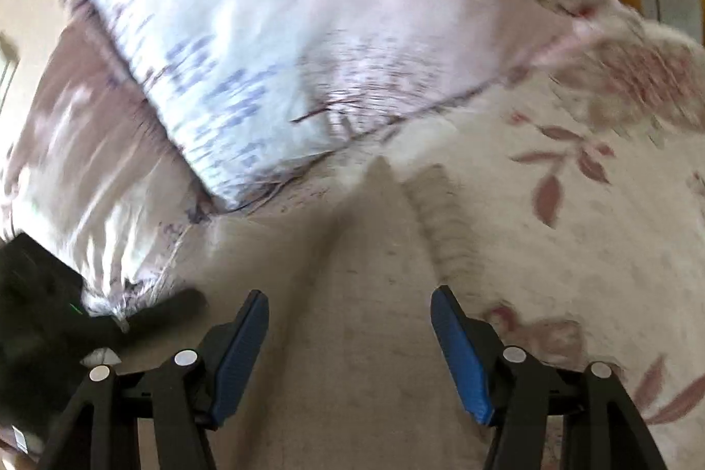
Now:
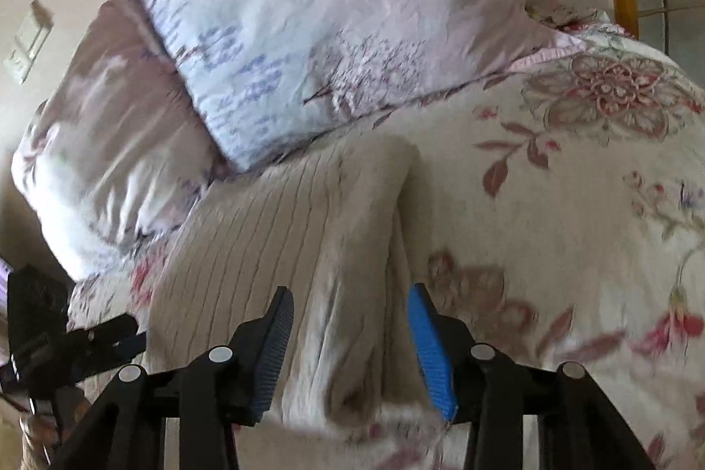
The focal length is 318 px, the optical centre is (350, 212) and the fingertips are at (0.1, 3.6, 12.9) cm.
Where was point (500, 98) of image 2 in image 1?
[530, 98]
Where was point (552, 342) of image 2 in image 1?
[645, 403]
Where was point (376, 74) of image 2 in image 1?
[381, 80]
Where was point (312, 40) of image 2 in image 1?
[299, 45]
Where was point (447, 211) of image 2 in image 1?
[498, 248]
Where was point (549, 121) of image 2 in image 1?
[593, 122]
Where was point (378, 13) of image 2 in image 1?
[378, 6]
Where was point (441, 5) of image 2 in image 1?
out of view
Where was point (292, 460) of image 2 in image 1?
out of view
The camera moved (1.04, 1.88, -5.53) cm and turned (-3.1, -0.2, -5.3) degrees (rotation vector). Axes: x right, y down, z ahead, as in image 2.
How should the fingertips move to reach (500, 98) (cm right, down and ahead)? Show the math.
In image 1: (530, 98)
Lens distortion: too large to triangulate
Depth by eye: about 26.5 cm
Right of the camera: about 14.4 cm
Down from the camera: about -10.9 cm
From the fingertips = (right, down, depth) - fingertips = (14.4, -10.9, 26.5) - (0.1, 3.6, 12.9) = (14.3, -14.5, 13.6) cm
If I closed now, would that point be between the fingertips? no
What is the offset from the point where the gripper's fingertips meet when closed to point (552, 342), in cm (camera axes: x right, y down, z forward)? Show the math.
In image 1: (645, 403)
Lens distortion: too large to triangulate
Depth by eye: about 12.7 cm
Right of the camera: about 10.3 cm
Down from the camera: about 6.6 cm
From the fingertips = (right, down, depth) - fingertips = (10.3, 6.6, 12.7) - (0.1, 3.6, 12.9) = (10.2, 3.0, -0.2) cm
If I closed now, would that point be between the fingertips? no
